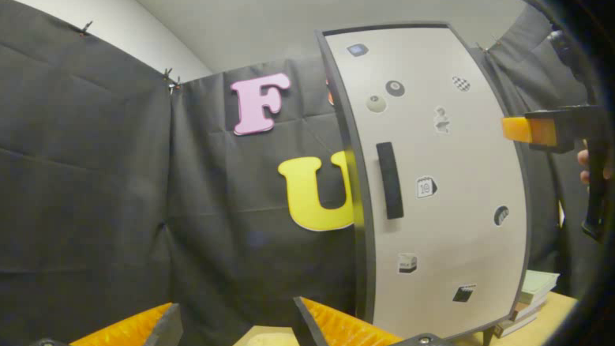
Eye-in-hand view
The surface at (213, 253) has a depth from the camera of 90.8 cm.
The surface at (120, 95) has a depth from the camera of 81.4 cm.
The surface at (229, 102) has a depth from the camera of 113.1 cm.
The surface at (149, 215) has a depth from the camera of 87.5 cm.
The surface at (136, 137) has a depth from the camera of 88.4 cm.
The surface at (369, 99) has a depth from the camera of 51.3 cm.
